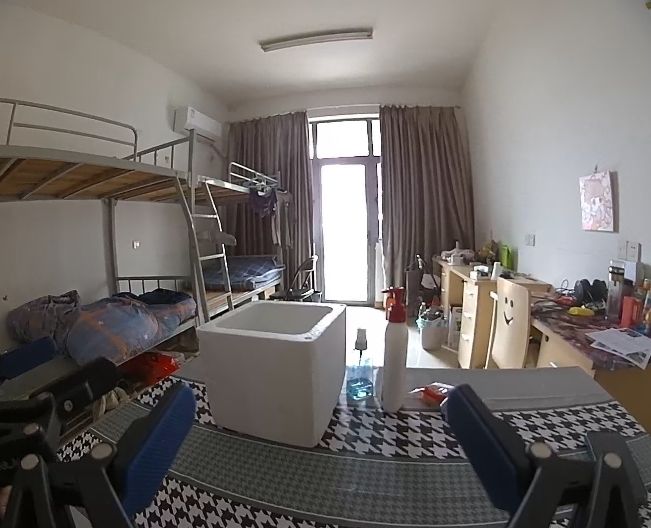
The white foam box at pixel [270, 373] vs the surface at [522, 91]: is the first one nearer the camera? (Y/N) Y
Estimate depth: the surface at [96, 334]. In centimetres, please. No need to be exact. Say it as you would aloud. one hundred seven centimetres
Find the depth of the surface at [155, 123]. In centimetres, please. No need to be exact. Say it as you would aloud. two hundred seventy-four centimetres
Locate a white pump bottle with one point. [394, 358]
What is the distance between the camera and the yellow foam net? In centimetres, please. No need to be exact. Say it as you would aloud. no yellow foam net in this image
